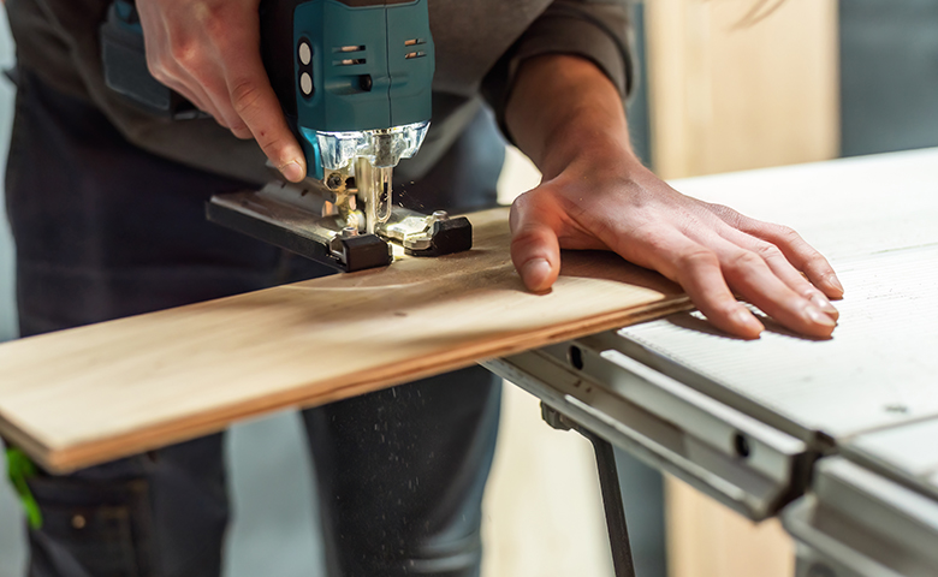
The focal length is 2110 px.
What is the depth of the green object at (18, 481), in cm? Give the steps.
Edges: (21, 450), (29, 526)
Real span ≈ 4.2 cm
Apparent span = √((29 − 21)² + (526 − 450)²) = 76 px
Depth = focal length × real span / apparent span = 2110 × 4.2 / 76 = 116.6 cm
